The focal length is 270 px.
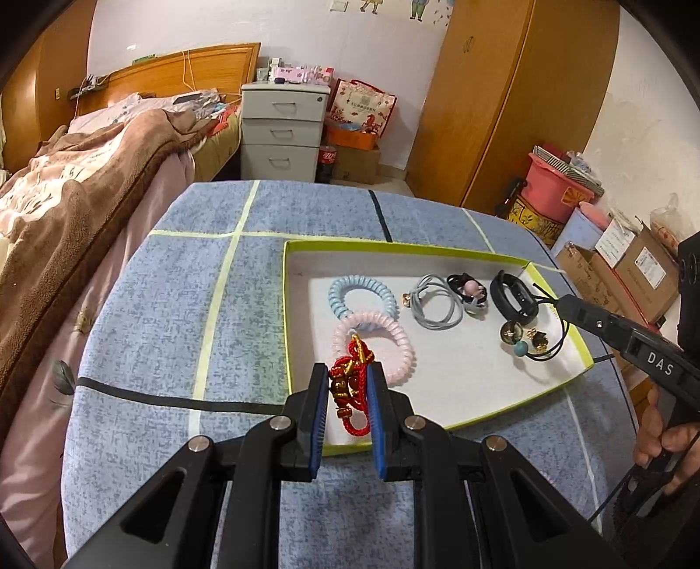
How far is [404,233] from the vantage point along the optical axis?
0.29 m

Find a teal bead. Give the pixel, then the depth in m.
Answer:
(522, 349), 0.186 m

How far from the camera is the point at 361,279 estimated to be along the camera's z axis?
22.0 cm

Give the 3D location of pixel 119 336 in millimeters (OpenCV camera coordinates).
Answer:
(-166, 26, 144)

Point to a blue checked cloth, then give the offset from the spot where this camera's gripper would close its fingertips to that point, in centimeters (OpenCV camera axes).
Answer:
(184, 307), offset (-12.1, -3.1, 4.5)

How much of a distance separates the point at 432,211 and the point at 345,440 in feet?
1.03

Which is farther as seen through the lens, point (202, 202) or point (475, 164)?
point (475, 164)

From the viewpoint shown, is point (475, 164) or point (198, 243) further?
point (475, 164)

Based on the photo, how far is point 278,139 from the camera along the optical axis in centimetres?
106.1

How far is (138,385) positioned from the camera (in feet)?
0.42

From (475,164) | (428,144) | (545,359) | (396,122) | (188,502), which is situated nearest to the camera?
(188,502)

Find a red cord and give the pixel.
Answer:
[350, 381]

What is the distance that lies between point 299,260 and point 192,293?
0.09 m

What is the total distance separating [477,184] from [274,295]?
106.6 centimetres

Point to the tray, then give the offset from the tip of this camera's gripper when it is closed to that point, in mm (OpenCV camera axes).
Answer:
[394,248], offset (42, -80, 95)

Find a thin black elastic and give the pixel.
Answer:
[549, 346]

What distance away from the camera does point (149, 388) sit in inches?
5.11

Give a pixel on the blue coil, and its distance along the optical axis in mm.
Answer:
[363, 296], 217 mm

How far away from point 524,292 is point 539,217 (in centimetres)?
90.3

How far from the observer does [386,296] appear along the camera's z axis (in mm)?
214

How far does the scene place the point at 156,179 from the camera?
454mm

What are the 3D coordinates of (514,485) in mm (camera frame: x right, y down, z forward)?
(47, 51, 50)

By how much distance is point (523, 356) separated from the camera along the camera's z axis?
18.7 cm
